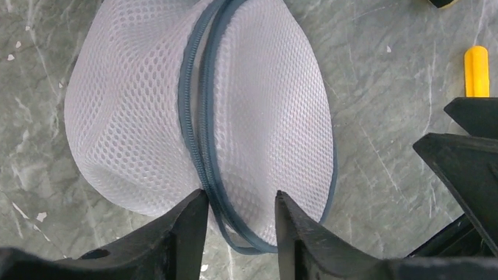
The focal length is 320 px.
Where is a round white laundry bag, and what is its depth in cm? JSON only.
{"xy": [196, 112], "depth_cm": 13.9}
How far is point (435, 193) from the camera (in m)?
0.345
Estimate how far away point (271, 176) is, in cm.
18.7
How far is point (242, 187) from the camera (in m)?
0.156
